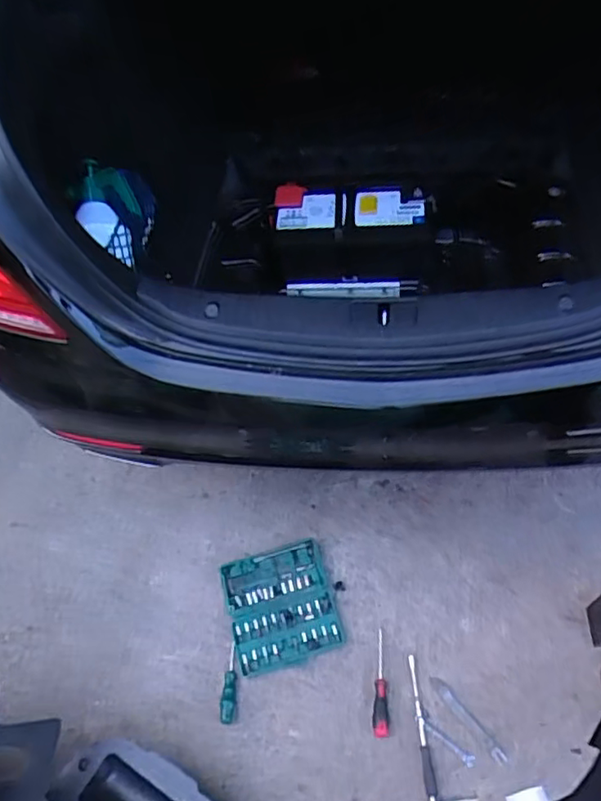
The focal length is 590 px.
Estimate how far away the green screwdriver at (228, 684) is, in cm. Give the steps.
Edge pixels: (232, 642), (231, 724)
Real size across the view ≈ 17.4 cm
Apparent size = sqrt((232 - 231)^2 + (724 - 642)^2) = 82 px
Distance from the camera = focal length * real size / apparent size = 590 * 17.4 / 82 = 125.2 cm
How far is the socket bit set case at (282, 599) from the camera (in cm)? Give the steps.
Edge pixels: (263, 553), (296, 665)
Real size across the view ≈ 26.4 cm
Apparent size = sqrt((296 - 263)^2 + (665 - 553)^2) = 117 px
Distance from the camera = focal length * real size / apparent size = 590 * 26.4 / 117 = 133.1 cm
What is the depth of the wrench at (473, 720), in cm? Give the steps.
Edge pixels: (432, 677), (508, 762)
Real size across the view ≈ 23.6 cm
Apparent size = sqrt((508 - 432)^2 + (762 - 677)^2) = 114 px
Distance from the camera = focal length * real size / apparent size = 590 * 23.6 / 114 = 122.1 cm
